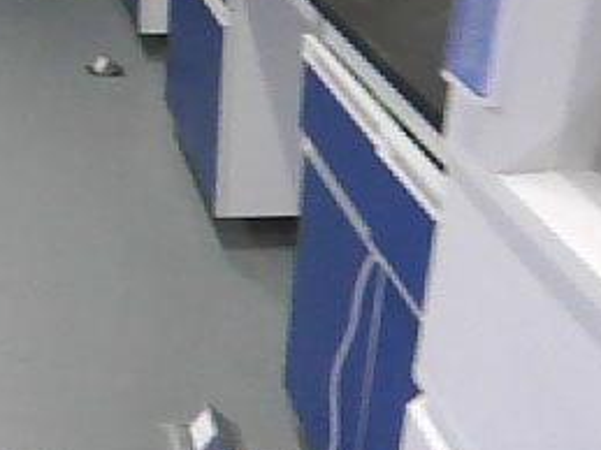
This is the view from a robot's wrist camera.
The z-distance from the camera to point (237, 325) is 227.9 cm.
The z-distance from the camera to point (548, 360) is 74.0 cm.
The z-distance from the camera to point (469, 223) is 84.5 cm.
